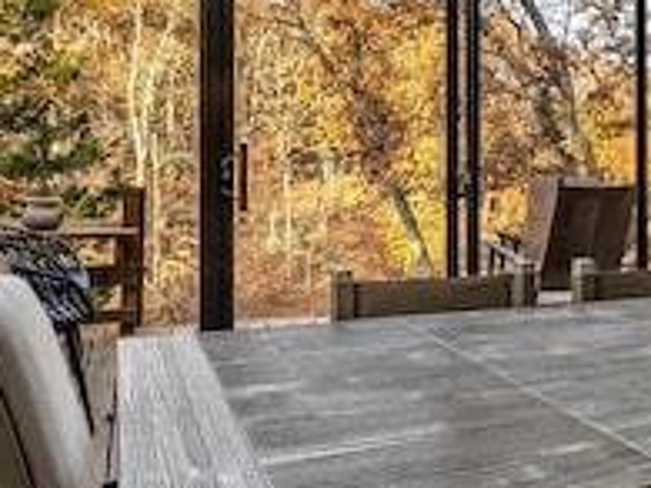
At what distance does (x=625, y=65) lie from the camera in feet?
14.1

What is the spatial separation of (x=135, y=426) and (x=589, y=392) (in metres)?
0.66

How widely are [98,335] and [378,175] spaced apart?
170 cm

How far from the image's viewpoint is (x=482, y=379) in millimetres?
1552

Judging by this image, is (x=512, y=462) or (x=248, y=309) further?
(x=248, y=309)

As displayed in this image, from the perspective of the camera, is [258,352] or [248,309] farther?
[248,309]

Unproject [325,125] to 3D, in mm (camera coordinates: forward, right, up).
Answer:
(3969, 25, 490)

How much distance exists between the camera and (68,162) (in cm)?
401

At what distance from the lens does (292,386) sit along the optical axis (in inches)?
62.6

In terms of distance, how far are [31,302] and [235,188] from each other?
2225 mm

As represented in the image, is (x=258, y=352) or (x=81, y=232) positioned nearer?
(x=258, y=352)

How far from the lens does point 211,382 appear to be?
164 cm

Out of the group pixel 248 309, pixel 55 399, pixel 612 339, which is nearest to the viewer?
pixel 55 399

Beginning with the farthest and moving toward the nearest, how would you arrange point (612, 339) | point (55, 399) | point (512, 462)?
point (612, 339)
point (55, 399)
point (512, 462)

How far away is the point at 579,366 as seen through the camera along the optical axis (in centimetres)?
161

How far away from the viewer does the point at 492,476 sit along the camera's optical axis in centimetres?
110

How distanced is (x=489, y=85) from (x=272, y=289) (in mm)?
1246

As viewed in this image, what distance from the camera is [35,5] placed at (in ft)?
13.0

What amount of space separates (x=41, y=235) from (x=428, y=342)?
2.19 m

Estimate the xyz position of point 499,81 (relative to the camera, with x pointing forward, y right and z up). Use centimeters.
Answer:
(405, 76, 71)

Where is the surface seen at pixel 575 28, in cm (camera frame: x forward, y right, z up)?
(419, 115, 100)

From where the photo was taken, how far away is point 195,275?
3771 millimetres

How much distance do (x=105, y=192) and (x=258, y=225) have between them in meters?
0.61
